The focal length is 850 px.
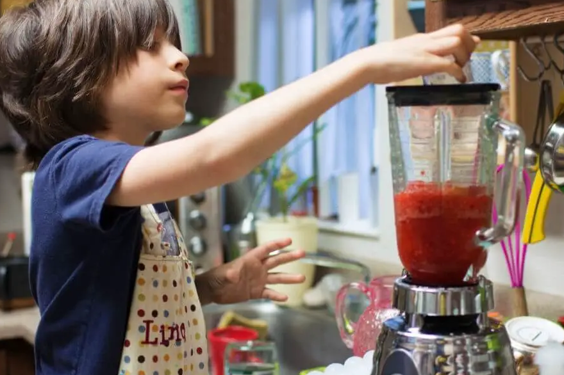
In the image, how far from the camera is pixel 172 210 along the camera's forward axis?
7.89 feet

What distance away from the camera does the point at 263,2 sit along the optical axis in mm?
2595

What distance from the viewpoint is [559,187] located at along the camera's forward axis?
126 centimetres

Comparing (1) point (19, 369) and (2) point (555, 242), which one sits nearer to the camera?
(2) point (555, 242)

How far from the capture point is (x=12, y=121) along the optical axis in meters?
1.23

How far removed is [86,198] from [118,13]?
0.93ft

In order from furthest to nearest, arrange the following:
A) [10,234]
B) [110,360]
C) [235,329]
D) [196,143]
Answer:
[10,234] > [235,329] > [110,360] > [196,143]

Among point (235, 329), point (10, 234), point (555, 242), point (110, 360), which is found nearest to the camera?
point (110, 360)

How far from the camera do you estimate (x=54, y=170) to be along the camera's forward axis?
979 millimetres

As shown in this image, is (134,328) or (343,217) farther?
(343,217)

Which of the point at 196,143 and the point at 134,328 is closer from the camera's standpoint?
the point at 196,143

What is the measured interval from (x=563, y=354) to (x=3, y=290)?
1.67m

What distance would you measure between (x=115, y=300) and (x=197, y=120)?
1696 millimetres

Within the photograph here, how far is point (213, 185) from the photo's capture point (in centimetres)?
90

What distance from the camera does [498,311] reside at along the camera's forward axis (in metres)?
1.40

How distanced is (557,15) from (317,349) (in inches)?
44.7

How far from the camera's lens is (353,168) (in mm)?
2265

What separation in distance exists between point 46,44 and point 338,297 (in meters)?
0.56

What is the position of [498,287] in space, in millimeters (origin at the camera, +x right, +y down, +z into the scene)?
(397, 184, 1559)

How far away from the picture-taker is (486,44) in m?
1.56

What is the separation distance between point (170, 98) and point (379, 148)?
3.53 ft

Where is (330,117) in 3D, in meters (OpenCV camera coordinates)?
(0.13, -0.19, 2.32)

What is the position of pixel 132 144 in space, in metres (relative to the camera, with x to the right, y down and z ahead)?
(-0.20, -0.06, 1.15)
